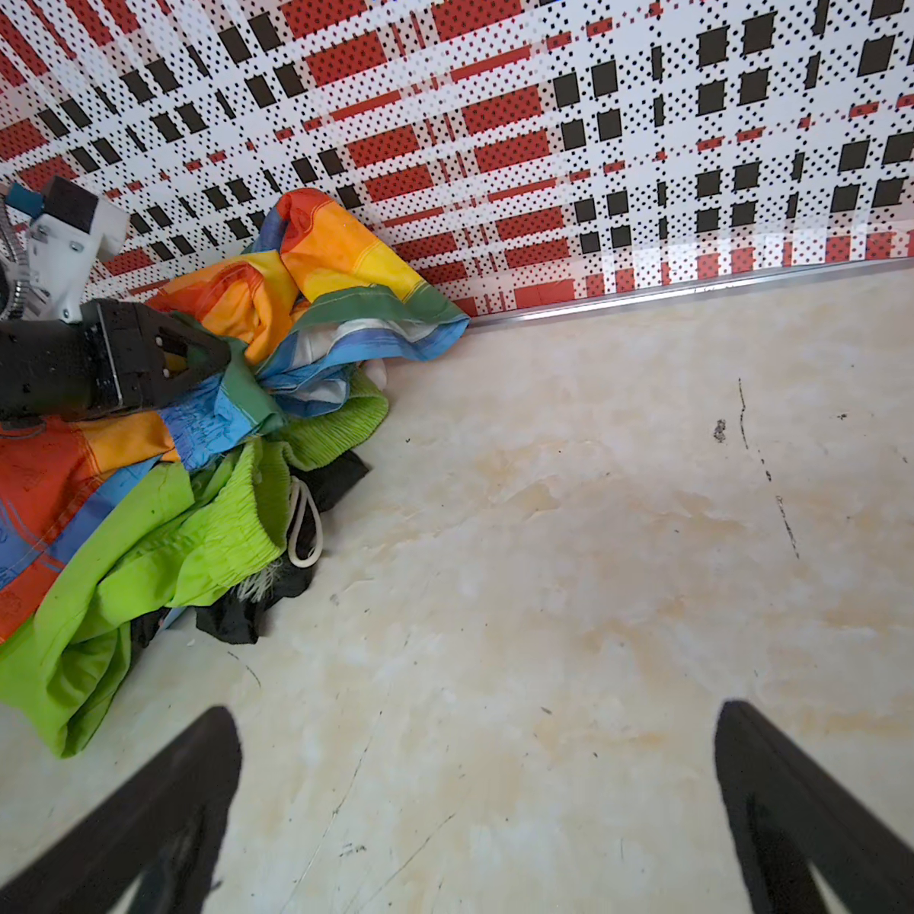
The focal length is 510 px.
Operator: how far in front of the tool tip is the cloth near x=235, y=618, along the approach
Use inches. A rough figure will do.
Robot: Approximately 9 inches.
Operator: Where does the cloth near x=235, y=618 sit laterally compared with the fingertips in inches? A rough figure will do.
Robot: From here, 7 inches left.
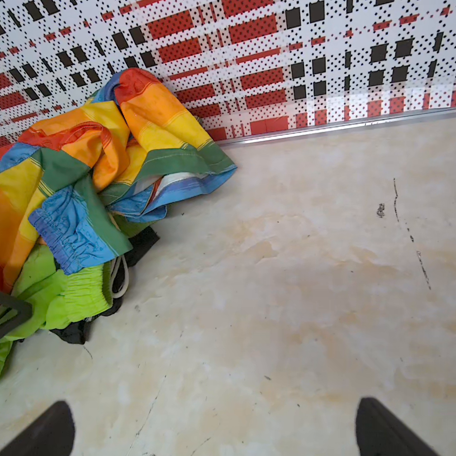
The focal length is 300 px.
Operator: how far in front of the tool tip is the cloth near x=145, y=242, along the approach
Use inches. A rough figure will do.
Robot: Approximately 13 inches.
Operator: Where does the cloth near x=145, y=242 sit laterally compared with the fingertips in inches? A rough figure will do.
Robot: From here, 4 inches left.
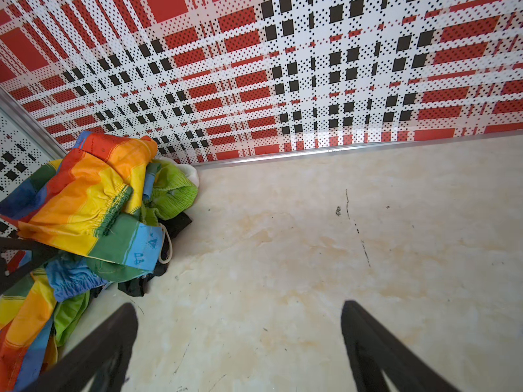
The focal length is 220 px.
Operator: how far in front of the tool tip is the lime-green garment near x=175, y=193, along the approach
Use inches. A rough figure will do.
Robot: Approximately 15 inches.
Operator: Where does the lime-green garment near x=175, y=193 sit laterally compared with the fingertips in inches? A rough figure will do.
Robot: From here, 6 inches left.
